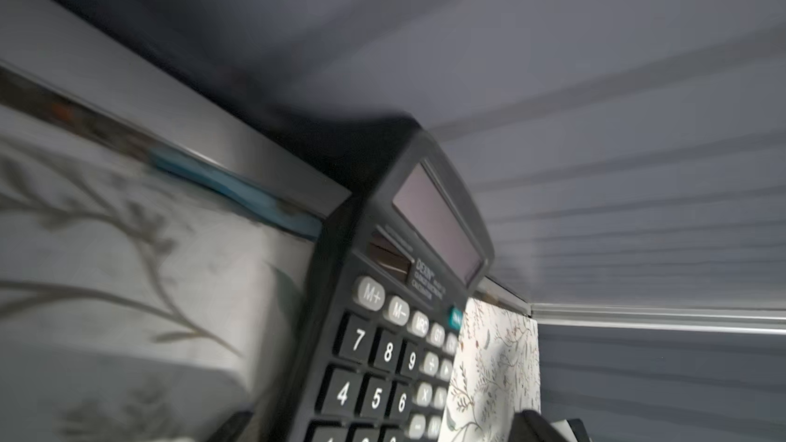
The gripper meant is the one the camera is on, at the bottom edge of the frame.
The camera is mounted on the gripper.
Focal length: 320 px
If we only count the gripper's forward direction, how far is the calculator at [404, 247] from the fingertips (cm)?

4.6 cm.

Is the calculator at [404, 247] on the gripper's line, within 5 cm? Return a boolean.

True

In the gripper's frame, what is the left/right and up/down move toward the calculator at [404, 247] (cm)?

0.9 cm right, then 3.3 cm up.

